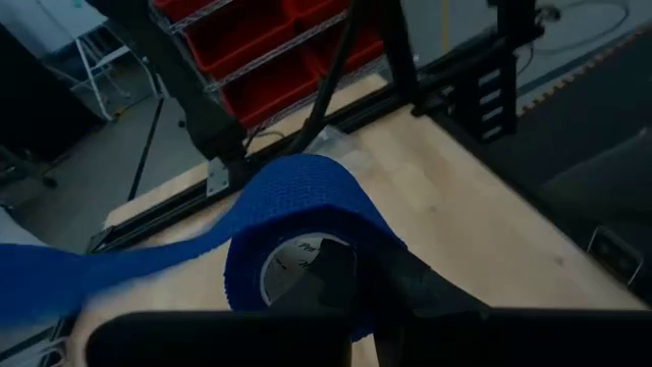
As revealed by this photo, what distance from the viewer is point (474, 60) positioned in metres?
0.62

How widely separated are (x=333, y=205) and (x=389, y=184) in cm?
43.0

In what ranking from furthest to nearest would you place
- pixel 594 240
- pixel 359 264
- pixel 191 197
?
pixel 191 197, pixel 594 240, pixel 359 264

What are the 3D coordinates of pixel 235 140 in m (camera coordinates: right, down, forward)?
(-0.168, -0.084, 0.601)

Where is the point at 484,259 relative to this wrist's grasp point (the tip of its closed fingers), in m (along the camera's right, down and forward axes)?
(0.167, 0.064, 0.262)

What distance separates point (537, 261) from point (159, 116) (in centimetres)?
417.0

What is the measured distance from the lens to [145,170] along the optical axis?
291.4cm

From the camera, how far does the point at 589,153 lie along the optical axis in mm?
1266

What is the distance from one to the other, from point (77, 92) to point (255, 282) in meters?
5.62

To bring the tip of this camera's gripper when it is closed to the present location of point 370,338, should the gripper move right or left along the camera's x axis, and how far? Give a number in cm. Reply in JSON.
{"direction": "right", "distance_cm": 3.6}

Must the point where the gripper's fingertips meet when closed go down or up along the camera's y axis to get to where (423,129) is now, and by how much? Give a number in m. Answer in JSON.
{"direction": "up", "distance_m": 0.116}

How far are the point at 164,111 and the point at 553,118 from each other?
381.3cm

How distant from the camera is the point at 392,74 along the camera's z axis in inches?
24.05

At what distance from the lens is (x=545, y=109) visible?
59.33 inches

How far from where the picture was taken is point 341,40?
0.55 meters

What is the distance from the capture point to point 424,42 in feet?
8.56

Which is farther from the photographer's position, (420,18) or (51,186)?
(51,186)

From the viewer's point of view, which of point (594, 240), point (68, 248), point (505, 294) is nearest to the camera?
point (594, 240)

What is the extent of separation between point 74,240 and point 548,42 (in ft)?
11.61

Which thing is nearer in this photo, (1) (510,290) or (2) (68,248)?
(1) (510,290)

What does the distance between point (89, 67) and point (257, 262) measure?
5.49 meters

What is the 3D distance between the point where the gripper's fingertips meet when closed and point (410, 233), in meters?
0.34

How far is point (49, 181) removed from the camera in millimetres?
3527

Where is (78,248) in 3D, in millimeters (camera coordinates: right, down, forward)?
(-1838, 456, 2408)

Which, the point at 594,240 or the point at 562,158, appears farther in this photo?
the point at 562,158

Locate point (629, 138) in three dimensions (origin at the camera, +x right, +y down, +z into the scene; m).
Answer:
(1.148, -0.184, 1.245)

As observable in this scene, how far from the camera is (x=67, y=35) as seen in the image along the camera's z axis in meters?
4.07
